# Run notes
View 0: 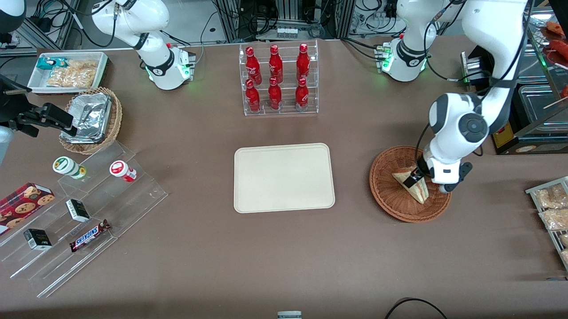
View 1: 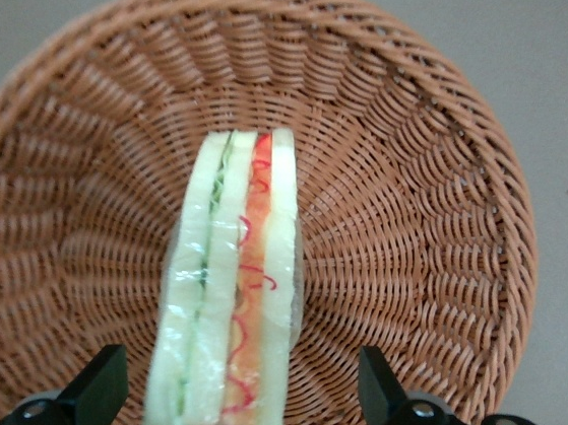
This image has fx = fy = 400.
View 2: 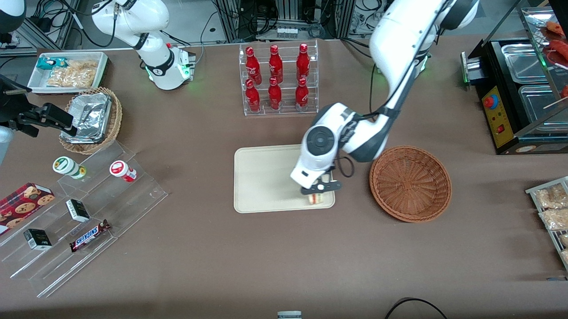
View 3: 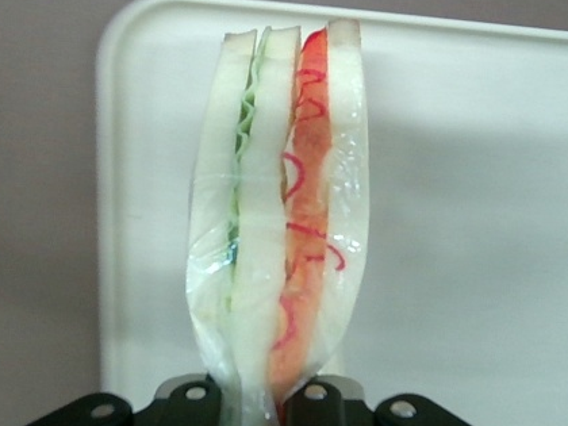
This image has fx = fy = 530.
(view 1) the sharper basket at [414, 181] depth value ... 8.9 in
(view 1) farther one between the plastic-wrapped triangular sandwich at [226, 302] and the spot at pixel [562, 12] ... the spot at pixel [562, 12]
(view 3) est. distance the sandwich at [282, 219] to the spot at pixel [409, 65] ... 5.0 in
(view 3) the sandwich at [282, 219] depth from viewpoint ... 5.2 in
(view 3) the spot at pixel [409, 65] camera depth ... 8.9 in
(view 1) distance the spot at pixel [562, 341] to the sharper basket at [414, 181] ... 6.2 in
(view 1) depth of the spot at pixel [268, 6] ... 6.8 in
